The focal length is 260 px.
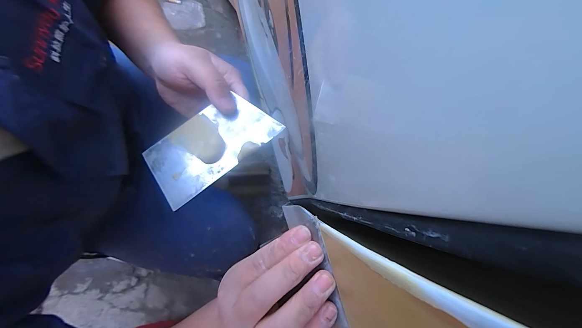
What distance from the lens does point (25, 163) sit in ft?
0.716

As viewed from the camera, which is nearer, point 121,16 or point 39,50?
point 39,50

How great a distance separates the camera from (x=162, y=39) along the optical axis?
291 mm

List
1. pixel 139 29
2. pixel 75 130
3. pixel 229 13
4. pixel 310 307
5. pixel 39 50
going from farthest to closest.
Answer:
1. pixel 229 13
2. pixel 139 29
3. pixel 75 130
4. pixel 39 50
5. pixel 310 307

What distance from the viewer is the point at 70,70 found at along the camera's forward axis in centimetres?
25.5

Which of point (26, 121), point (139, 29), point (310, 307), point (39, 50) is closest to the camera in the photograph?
point (310, 307)

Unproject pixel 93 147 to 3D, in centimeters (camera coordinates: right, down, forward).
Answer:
(-23.1, -1.9, 30.3)

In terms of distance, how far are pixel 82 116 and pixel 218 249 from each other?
361mm

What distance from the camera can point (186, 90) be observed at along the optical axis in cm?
28.6

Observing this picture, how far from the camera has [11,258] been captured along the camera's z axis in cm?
22.2

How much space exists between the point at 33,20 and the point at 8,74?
61 mm

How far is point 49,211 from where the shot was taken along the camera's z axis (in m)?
0.254

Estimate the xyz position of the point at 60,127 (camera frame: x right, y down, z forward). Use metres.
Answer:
(-0.212, -0.034, 0.239)

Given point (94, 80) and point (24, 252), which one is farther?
point (94, 80)

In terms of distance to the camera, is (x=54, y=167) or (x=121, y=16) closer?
(x=54, y=167)

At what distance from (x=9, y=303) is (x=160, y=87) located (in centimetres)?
23.9

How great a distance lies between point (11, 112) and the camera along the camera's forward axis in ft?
0.618

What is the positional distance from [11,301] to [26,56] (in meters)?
0.208

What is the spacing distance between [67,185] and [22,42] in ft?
0.440

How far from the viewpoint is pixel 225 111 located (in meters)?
0.260

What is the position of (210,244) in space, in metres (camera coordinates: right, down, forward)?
(-0.166, 0.167, 0.537)

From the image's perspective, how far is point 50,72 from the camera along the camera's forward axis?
0.235 metres

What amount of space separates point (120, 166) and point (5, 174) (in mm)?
174
